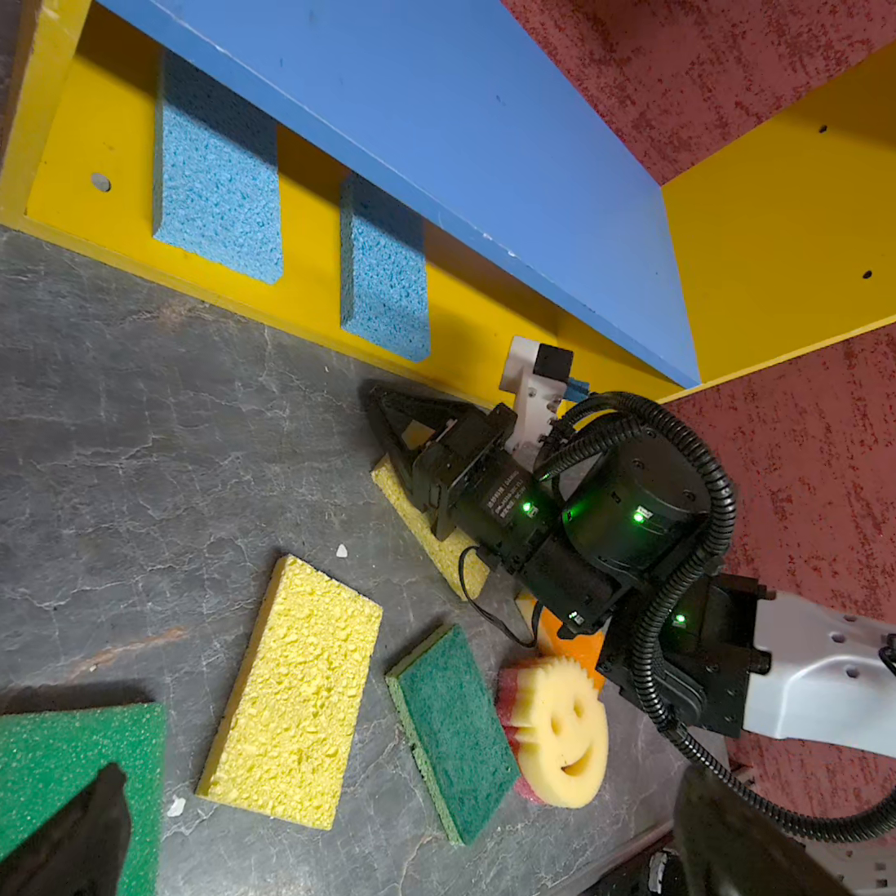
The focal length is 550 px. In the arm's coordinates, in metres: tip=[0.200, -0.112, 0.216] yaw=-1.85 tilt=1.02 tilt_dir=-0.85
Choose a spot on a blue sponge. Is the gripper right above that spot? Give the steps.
Blue sponge: pixel (215, 161)
Going straight down, the gripper lands at: (86, 741)
Gap right in the picture ≈ 0.018 m
Gap up in the picture ≈ 0.300 m
Picture right, in the arm's axes = (cos(yaw), sin(yaw)) = (cos(-1.85), sin(-1.85)) = (-0.276, -0.961)
Picture up, in the arm's axes = (-sin(yaw), cos(yaw)) = (0.961, -0.276)
Move = gap right * picture right + gap up * picture up = 0.018 * (-0.276, -0.961) + 0.300 * (0.961, -0.276) = (0.283, -0.100) m
Goal = tip + move = (0.200, -0.112) + (0.283, -0.100) = (0.483, -0.212) m
Distance to move = sqrt(0.283^2 + (-0.100)^2) = 0.300 m
Lined up (within 0.02 m)? 0.300 >= 0.02, so no
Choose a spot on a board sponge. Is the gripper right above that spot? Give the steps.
Board sponge: pixel (286, 732)
Going straight down, the gripper lands at: (86, 741)
Gap right in the picture ≈ 0.097 m
Gap up in the picture ≈ 0.000 m
Picture right, in the arm's axes = (cos(yaw), sin(yaw)) = (cos(-1.85), sin(-1.85)) = (-0.276, -0.961)
Picture up, in the arm's axes = (-sin(yaw), cos(yaw)) = (0.961, -0.276)
Move = gap right * picture right + gap up * picture up = 0.097 * (-0.276, -0.961) + 0.000 * (0.961, -0.276) = (-0.027, -0.093) m
Goal = tip + move = (0.200, -0.112) + (-0.027, -0.093) = (0.173, -0.205) m
Distance to move = sqrt((-0.027)^2 + (-0.093)^2) = 0.097 m
Lined up (within 0.02 m)? 0.097 >= 0.02, so no
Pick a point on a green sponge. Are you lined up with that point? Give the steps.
Green sponge: pixel (437, 688)
Going straight down, the gripper lands at: (86, 741)
Gap right in the picture ≈ 0.209 m
Gap up in the picture ≈ 0.021 m
Picture right, in the arm's axes = (cos(yaw), sin(yaw)) = (cos(-1.85), sin(-1.85)) = (-0.276, -0.961)
Picture up, in the arm's axes = (-sin(yaw), cos(yaw)) = (0.961, -0.276)
Move = gap right * picture right + gap up * picture up = 0.209 * (-0.276, -0.961) + 0.021 * (0.961, -0.276) = (-0.038, -0.207) m
Goal = tip + move = (0.200, -0.112) + (-0.038, -0.207) = (0.162, -0.319) m
Distance to move = sqrt((-0.038)^2 + (-0.207)^2) = 0.210 m
Lined up (within 0.02 m)? 0.210 >= 0.02, so no
